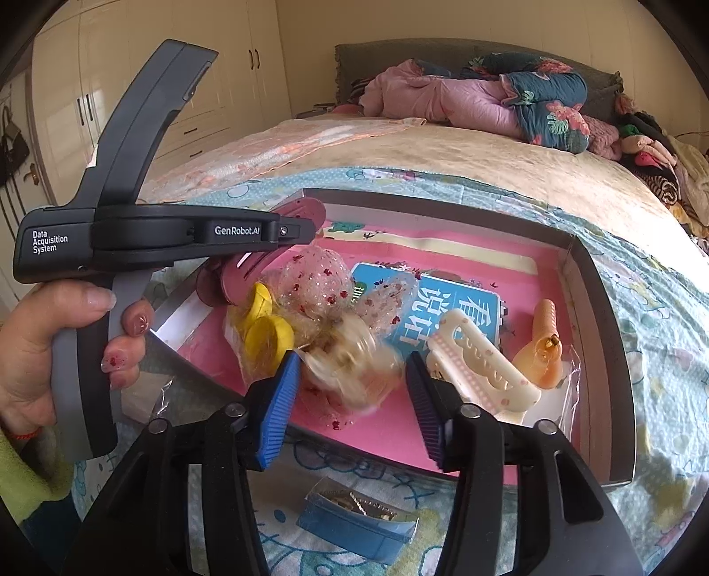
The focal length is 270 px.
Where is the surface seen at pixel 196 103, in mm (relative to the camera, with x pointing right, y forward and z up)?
(-1246, 1527, 1505)

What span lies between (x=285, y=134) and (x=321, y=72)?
165.0cm

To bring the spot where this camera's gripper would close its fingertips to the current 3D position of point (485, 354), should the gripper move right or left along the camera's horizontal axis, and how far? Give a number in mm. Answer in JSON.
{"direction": "right", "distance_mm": 65}

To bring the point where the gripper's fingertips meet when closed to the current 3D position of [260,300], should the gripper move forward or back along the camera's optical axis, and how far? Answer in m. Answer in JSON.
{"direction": "forward", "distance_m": 0.025}

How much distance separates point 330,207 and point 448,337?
0.210m

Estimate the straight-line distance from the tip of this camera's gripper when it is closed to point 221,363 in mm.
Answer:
97

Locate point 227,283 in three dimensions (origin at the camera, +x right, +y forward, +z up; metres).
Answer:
(-0.071, 0.143, 0.004)

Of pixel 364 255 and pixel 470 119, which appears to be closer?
pixel 364 255

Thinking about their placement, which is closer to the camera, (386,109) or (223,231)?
(223,231)

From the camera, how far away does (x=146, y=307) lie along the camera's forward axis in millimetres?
101

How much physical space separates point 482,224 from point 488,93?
103.4cm

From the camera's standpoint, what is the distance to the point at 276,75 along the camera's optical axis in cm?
201.8

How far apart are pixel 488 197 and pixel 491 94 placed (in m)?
0.911

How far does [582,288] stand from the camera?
0.551ft

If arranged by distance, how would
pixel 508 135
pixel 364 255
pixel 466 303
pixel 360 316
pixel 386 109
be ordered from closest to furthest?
pixel 360 316 → pixel 466 303 → pixel 364 255 → pixel 508 135 → pixel 386 109

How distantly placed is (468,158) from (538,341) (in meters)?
0.502

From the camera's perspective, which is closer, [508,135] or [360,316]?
[360,316]

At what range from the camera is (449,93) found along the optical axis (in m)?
0.832

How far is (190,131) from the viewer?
161.2 centimetres

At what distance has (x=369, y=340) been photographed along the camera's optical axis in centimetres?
12.6

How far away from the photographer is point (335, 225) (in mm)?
292

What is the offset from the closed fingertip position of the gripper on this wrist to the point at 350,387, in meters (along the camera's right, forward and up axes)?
(-0.002, -0.014, -0.006)

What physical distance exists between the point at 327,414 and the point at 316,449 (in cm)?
2.0

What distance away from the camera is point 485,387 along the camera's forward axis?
0.108 m

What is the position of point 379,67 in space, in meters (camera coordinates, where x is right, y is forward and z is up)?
(0.202, 1.500, 1.649)

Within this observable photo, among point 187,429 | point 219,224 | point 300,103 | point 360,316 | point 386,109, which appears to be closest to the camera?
point 187,429

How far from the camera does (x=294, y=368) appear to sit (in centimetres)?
10.7
